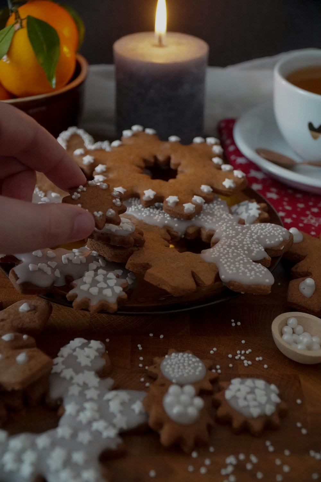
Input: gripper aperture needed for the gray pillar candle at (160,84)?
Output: 6.9 cm
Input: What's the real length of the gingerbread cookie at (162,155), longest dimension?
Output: 12.7 cm
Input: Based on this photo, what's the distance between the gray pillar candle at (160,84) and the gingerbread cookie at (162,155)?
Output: 7.0 cm
